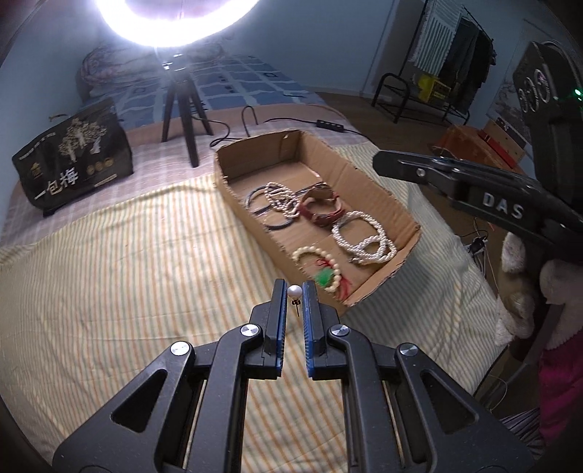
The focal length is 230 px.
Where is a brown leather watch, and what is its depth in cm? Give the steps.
Location: (320, 191)
Opposite edges: (306, 192), (336, 221)
Span in the image = √((336 − 306)² + (221 − 192)²) = 42 px
Real span ≈ 6.2 cm
Depth = focal length × real span / span in the image = 230 × 6.2 / 42 = 34.0 cm
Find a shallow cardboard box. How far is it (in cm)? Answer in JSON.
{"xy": [294, 160], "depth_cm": 39.3}
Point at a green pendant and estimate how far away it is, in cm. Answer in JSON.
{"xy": [328, 276], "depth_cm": 25.6}
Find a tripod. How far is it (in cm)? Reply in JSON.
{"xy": [183, 86], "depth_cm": 28.3}
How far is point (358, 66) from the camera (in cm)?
159.2
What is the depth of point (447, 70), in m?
1.38
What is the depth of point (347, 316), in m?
0.24
